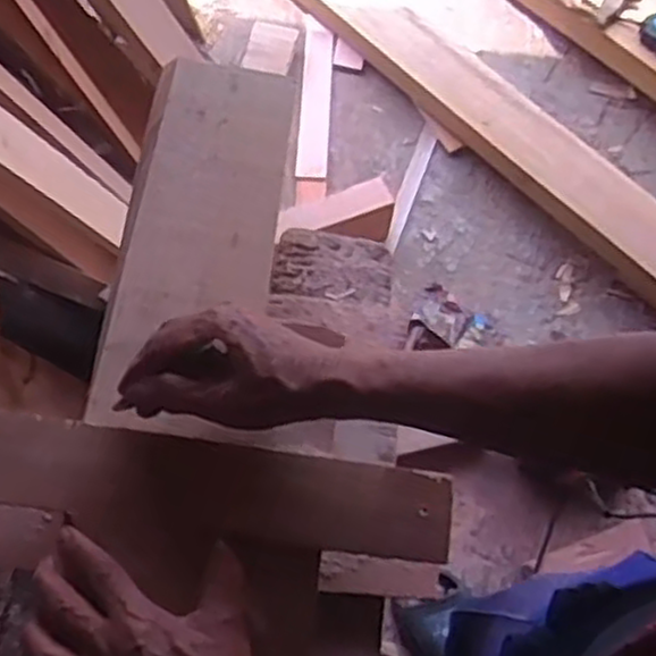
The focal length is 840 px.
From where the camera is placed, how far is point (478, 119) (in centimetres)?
152.9

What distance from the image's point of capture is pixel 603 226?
1466mm

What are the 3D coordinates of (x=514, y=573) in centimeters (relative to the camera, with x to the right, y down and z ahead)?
(29.3, 38.8, 137.3)

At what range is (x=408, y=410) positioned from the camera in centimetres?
51.0

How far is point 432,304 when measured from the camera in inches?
58.35

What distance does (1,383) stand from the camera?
1074 millimetres

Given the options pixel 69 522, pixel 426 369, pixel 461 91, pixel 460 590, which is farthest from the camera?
pixel 461 91

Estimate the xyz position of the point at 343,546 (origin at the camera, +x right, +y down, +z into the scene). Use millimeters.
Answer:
(10, 149, 585)

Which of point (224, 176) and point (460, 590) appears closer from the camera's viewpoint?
point (224, 176)

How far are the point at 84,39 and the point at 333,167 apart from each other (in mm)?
561

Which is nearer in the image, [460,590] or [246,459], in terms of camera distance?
[246,459]

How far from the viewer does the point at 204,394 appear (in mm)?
513

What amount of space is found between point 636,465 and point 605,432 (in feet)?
0.10

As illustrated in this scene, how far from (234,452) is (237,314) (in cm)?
11.2

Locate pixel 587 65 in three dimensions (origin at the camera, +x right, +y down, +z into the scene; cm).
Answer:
(50.3, -51.2, 167.0)

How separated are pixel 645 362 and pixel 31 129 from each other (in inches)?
27.59

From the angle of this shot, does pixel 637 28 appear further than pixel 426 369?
Yes

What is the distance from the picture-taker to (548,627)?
0.49 metres

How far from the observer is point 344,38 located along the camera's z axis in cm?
161.2

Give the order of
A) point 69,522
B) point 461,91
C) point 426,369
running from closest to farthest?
point 426,369
point 69,522
point 461,91

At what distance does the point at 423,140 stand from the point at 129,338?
1.11 metres

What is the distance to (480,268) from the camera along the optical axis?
5.043ft

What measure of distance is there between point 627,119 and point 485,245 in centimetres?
39.6
